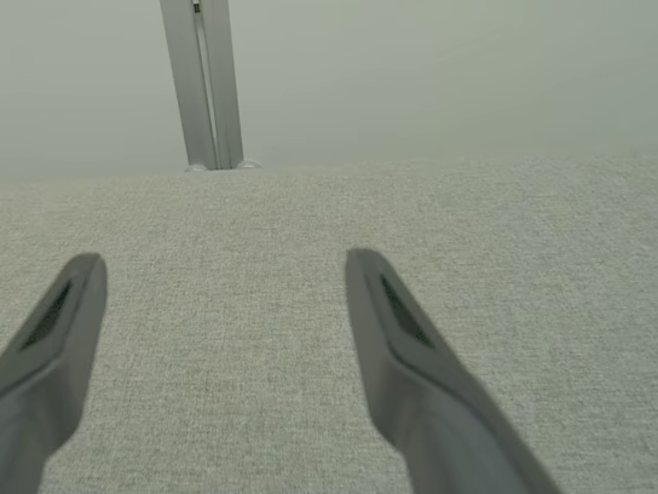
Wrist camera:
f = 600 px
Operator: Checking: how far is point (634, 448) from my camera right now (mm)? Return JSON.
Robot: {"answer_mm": 243}
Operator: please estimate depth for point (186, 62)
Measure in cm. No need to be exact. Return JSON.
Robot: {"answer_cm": 70}
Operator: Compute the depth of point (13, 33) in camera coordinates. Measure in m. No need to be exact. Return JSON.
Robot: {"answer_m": 0.66}
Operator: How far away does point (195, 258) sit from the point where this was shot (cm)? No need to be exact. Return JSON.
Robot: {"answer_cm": 34}
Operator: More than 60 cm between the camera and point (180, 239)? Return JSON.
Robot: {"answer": false}
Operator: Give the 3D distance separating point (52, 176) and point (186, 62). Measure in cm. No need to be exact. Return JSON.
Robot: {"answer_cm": 25}
